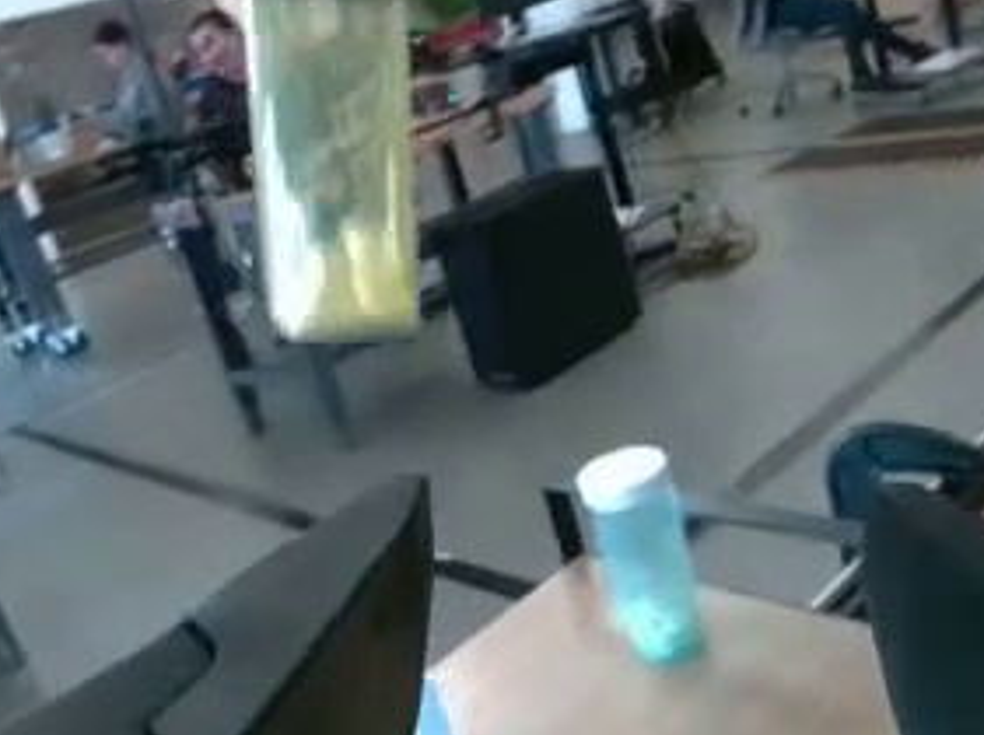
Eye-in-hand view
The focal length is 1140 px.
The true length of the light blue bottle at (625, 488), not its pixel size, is 6.6 cm.
